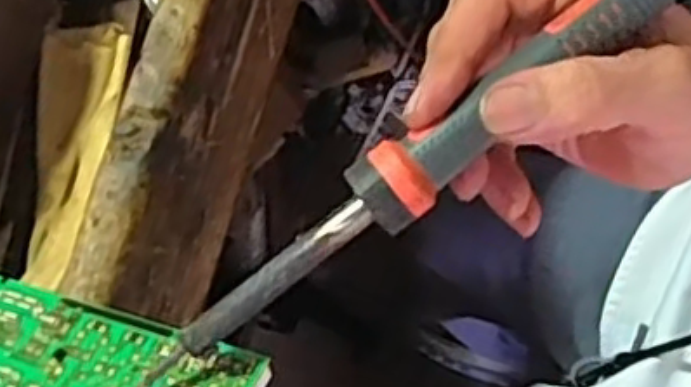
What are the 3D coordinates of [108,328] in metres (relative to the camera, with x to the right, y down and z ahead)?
(-0.081, 0.047, 0.353)

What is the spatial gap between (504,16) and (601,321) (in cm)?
31.9

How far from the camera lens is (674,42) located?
1.025 feet

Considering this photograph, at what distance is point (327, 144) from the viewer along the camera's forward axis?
3.825 ft

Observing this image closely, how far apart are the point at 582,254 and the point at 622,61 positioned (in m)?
0.29

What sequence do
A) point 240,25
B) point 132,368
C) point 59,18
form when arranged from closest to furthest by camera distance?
1. point 132,368
2. point 240,25
3. point 59,18

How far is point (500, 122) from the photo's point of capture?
0.967 ft

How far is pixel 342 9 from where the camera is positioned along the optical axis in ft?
3.25

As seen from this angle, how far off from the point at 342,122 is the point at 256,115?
0.65m

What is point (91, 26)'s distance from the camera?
506mm

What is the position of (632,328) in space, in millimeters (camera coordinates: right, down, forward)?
(164, 77, 558)

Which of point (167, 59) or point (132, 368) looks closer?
point (132, 368)

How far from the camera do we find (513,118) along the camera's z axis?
29.3 cm

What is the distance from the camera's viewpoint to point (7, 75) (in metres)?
0.48

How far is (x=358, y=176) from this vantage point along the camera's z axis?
31.0 centimetres

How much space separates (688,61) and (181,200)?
0.22 m

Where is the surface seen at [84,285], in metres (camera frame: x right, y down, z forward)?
(-0.095, 0.033, 0.373)

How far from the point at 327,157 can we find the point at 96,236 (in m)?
0.79

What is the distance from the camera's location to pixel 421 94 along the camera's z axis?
308 mm

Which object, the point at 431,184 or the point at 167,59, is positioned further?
the point at 167,59

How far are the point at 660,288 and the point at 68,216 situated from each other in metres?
0.32

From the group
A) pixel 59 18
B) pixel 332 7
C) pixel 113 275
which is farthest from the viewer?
pixel 332 7

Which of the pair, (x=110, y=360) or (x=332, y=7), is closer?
(x=110, y=360)
